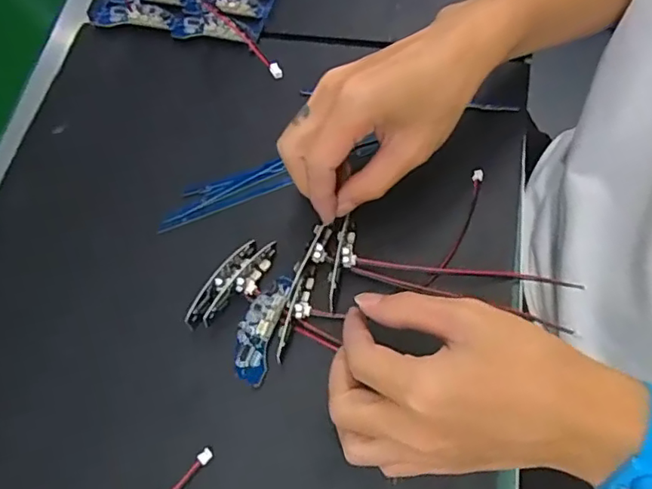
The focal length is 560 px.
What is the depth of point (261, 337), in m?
0.33
